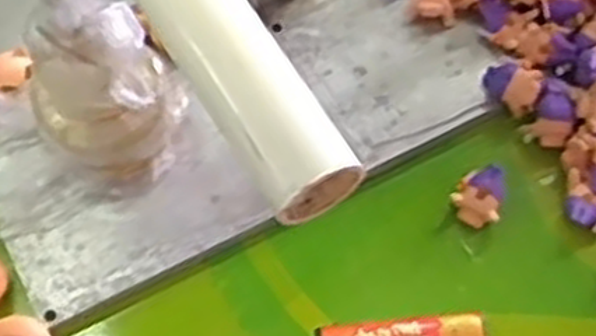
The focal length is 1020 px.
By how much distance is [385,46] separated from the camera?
554mm

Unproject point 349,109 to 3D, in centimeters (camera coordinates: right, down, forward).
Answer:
(2.7, -3.1, 53.9)

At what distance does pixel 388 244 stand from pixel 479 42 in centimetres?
12.9

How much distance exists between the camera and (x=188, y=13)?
0.702 ft

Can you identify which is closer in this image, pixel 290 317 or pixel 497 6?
pixel 290 317

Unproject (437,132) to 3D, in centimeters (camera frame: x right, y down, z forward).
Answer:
(7.3, -1.9, 53.1)

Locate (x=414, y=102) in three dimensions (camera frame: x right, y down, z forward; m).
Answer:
(0.062, -0.034, 0.537)

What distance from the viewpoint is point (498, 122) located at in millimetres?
531

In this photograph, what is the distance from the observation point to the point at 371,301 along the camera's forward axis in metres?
0.493

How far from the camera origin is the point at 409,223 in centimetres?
50.5

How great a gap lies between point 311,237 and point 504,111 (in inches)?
4.90

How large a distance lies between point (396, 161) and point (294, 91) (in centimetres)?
32.2

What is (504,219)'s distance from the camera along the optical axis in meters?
0.508

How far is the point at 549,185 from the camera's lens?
1.695 ft

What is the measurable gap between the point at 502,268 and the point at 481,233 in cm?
2.1

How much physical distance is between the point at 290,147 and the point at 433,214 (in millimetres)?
316

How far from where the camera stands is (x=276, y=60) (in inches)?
8.34

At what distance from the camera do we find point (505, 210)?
1.676ft

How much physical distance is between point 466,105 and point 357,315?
128 mm

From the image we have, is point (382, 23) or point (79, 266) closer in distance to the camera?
point (79, 266)

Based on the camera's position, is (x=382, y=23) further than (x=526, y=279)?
Yes
